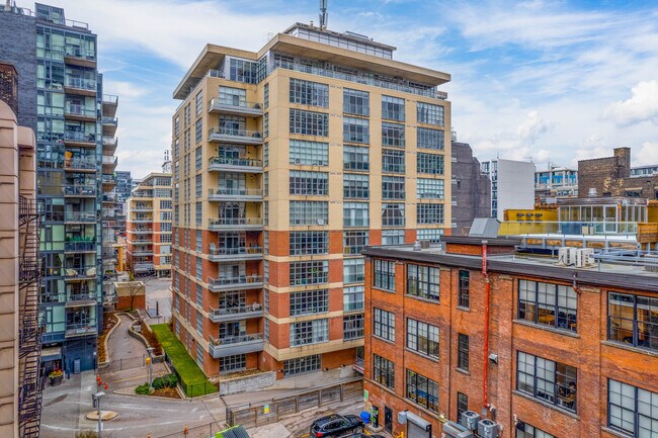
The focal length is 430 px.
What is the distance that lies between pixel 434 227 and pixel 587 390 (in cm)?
2975

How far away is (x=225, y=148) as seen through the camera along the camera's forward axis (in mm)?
41844

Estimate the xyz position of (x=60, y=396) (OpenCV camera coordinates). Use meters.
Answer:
(-22.75, 14.99, 36.78)

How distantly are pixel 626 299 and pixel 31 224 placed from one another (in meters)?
26.4

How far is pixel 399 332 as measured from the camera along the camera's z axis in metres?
29.5

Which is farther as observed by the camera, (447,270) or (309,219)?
(309,219)

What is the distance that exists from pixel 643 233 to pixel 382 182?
22618 mm

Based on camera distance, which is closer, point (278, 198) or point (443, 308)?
point (443, 308)

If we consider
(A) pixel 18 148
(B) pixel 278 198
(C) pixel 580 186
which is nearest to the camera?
(A) pixel 18 148

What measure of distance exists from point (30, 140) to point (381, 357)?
2488 cm

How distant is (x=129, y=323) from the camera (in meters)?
60.7

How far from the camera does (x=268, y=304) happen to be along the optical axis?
40.2 meters

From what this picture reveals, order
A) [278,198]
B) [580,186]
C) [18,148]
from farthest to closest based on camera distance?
1. [580,186]
2. [278,198]
3. [18,148]

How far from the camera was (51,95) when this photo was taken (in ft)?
140

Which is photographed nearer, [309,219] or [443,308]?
[443,308]

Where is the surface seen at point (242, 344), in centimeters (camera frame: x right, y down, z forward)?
(-789, 1145, 3962)

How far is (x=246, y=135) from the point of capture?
41.8 meters

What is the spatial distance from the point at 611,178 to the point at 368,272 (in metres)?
55.5

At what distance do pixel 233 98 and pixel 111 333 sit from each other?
114 ft

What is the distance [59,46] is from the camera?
42.7 m

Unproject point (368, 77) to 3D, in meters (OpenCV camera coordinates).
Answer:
(4.28, -15.18, 46.56)

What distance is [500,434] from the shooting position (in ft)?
75.4

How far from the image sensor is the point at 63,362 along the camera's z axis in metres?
41.1
